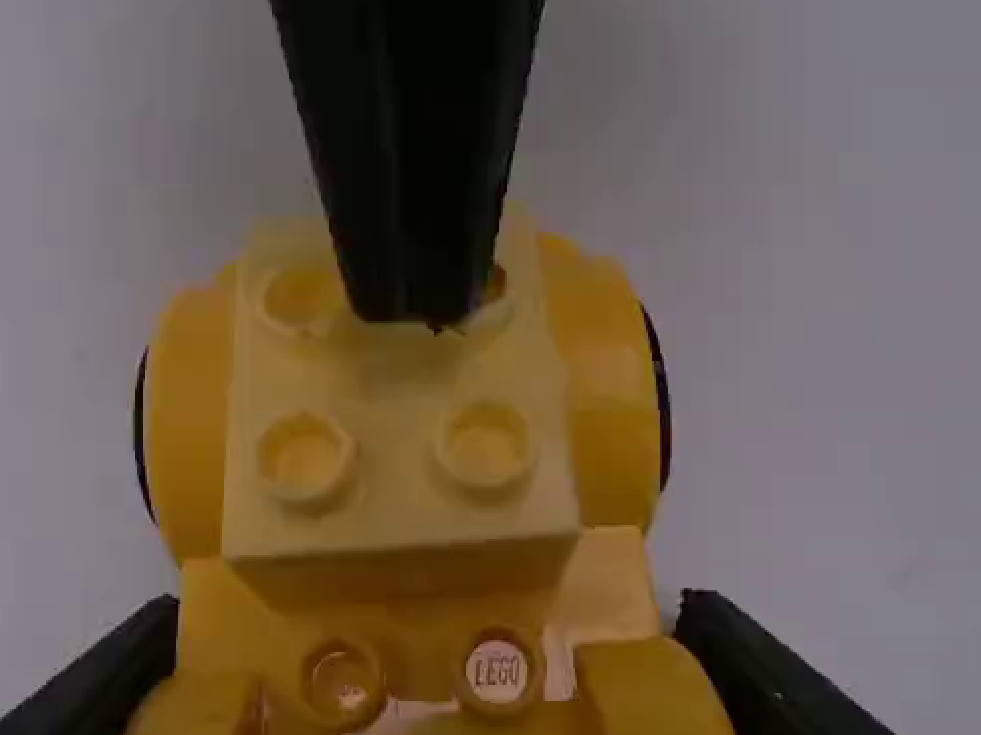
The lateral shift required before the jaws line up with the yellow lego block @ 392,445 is 4 mm left.
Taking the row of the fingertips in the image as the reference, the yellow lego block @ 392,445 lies above it.
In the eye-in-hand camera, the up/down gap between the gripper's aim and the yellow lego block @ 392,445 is 33 mm up.
